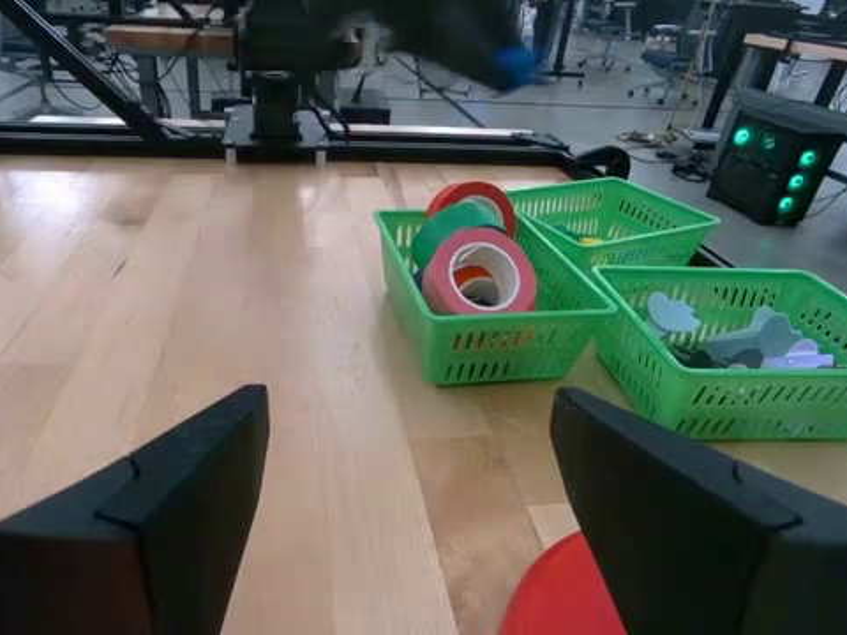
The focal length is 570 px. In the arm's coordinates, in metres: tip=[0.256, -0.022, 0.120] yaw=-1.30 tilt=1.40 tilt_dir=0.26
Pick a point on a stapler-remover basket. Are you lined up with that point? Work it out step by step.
Stapler-remover basket: at (763, 344)
Spot straight below the gripper: below the image
Gap right in the image ≈ 0.234 m
Gap up in the image ≈ 0.202 m
Image right, in the arm's axes = (cos(yaw), sin(yaw)) = (cos(-1.30), sin(-1.30)) = (0.267, -0.964)
Image up, in the arm's axes = (-sin(yaw), cos(yaw)) = (0.964, 0.267)
Move = gap right × image right + gap up × image up = 0.234 × (0.267, -0.964) + 0.202 × (0.964, 0.267) = (0.257, -0.172) m
Target = tip + move = (0.256, -0.022) + (0.257, -0.172) = (0.513, -0.194) m
Length of the move = √(0.257² + (-0.172)²) = 0.309 m
Lined up (within 0.02 m)? 0.309 ≥ 0.02, so no
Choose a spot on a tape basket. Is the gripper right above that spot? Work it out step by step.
Tape basket: at (493, 300)
Spot straight below the gripper: below the image
Gap right in the image ≈ 0.070 m
Gap up in the image ≈ 0.220 m
Image right, in the arm's axes = (cos(yaw), sin(yaw)) = (cos(-1.30), sin(-1.30)) = (0.267, -0.964)
Image up, in the arm's axes = (-sin(yaw), cos(yaw)) = (0.964, 0.267)
Move = gap right × image right + gap up × image up = 0.070 × (0.267, -0.964) + 0.220 × (0.964, 0.267) = (0.231, -0.009) m
Target = tip + move = (0.256, -0.022) + (0.231, -0.009) = (0.487, -0.031) m
Length of the move = √(0.231² + (-0.009)²) = 0.231 m
Lined up (within 0.02 m)? 0.231 ≥ 0.02, so no
